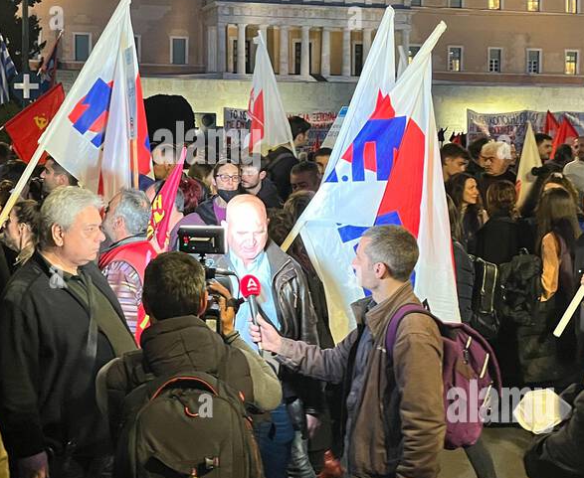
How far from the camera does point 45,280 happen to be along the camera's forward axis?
11.8 ft

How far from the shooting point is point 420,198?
4809mm

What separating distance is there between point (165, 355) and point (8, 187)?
4342 mm

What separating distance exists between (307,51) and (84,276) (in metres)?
52.2

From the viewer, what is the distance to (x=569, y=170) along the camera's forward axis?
8.73 m

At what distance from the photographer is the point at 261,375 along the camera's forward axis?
3.40m

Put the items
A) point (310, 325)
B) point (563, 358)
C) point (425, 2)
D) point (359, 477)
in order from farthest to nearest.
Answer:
point (425, 2) > point (563, 358) > point (310, 325) > point (359, 477)

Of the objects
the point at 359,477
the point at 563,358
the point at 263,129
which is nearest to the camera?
the point at 359,477

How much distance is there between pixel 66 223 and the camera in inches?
141

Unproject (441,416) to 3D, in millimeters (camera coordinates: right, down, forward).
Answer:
(493, 592, 3289)

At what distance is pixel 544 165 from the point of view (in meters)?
9.26

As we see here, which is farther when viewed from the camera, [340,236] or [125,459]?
[340,236]

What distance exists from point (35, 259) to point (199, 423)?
1.29m

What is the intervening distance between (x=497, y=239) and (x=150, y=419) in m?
4.46

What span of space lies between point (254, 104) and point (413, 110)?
5974 mm

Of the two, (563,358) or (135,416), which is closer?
(135,416)

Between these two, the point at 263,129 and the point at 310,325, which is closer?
the point at 310,325

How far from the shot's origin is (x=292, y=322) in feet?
14.1

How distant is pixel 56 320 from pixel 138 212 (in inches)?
50.4

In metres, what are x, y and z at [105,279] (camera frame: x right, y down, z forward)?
(-0.81, 0.18, 4.14)

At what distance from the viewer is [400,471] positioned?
3.25 meters

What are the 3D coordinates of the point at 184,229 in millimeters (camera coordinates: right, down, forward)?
(-491, -46, 4347)

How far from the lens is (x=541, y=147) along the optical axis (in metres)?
12.5
